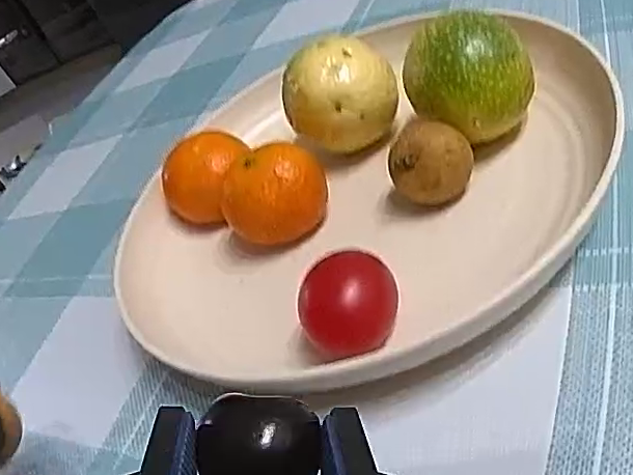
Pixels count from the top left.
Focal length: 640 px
Width across the small brown fruit at <430, 159>, please. (Unit: cm)
roughly 2.8 cm
Camera-wise, the cream plate or the small brown fruit at <430, 159>, which is closer?
The small brown fruit is the nearer one.
Now determine: the red tomato or the dark round fruit at <256, 444>, which is farther from the camera?
I think the red tomato.
Roughly how far is the small brown fruit at <430, 159> from the red tomato at <349, 294> in the actual scene (cm)?
Roughly 5.7 cm.
